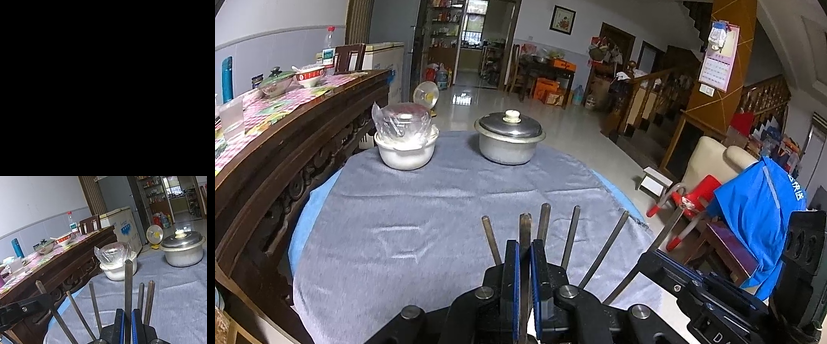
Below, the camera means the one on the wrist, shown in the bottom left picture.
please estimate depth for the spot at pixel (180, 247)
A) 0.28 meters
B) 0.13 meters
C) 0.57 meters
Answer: C)
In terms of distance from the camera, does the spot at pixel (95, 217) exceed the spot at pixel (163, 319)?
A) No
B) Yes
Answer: B)
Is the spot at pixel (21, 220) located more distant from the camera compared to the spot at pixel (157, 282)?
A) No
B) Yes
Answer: B)
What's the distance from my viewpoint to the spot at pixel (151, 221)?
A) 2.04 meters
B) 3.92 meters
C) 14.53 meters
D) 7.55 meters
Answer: B)
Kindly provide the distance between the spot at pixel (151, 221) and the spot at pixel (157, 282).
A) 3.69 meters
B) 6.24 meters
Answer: A)
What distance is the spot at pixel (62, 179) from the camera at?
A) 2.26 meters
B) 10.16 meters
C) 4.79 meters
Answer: A)
